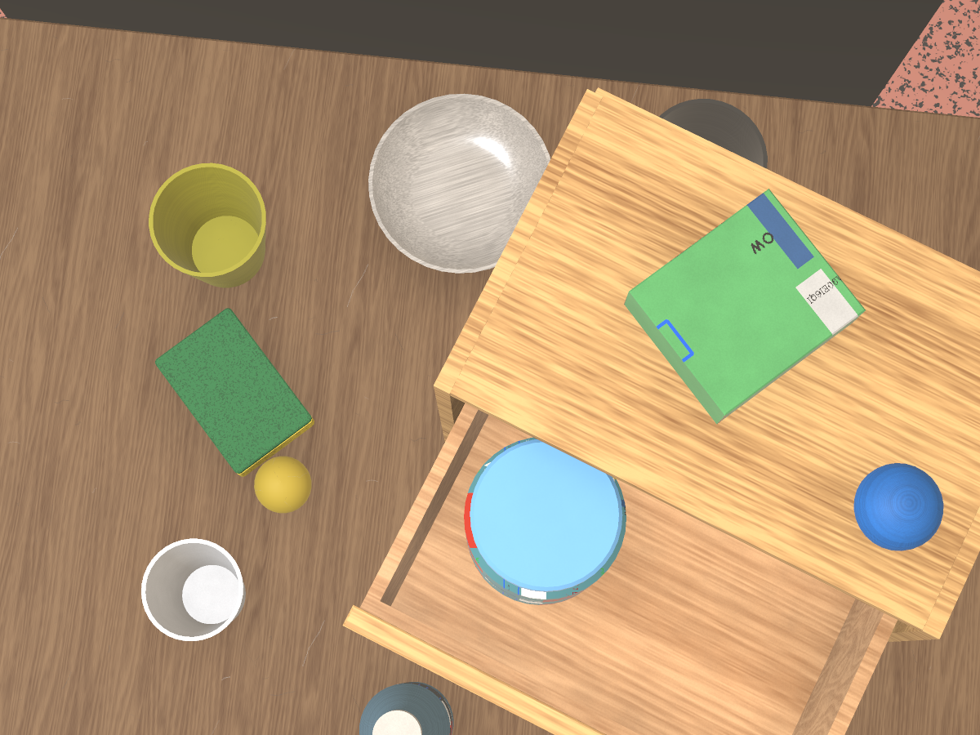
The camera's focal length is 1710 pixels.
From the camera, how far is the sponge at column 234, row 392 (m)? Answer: 1.29
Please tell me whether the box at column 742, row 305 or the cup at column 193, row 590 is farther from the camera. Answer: cup
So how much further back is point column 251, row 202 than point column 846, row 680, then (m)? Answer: 0.36
